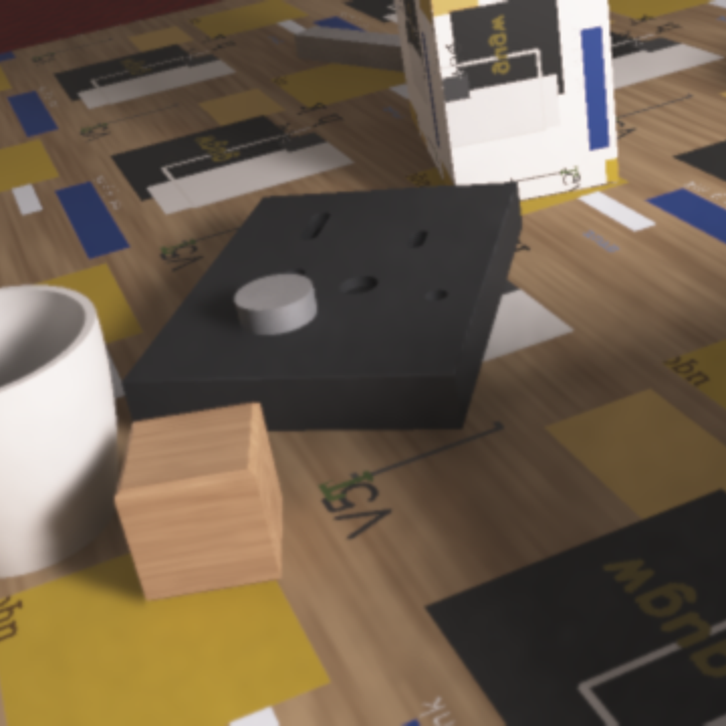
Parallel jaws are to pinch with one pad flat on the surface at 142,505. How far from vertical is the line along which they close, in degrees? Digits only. 88
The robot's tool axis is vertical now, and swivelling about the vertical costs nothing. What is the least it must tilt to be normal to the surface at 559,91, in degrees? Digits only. 90
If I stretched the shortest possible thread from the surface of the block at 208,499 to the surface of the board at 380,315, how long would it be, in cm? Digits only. 3
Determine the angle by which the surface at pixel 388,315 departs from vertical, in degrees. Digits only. 90
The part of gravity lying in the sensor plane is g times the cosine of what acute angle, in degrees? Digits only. 29
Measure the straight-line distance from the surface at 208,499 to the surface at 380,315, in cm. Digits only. 9
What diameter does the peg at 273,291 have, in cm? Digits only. 2
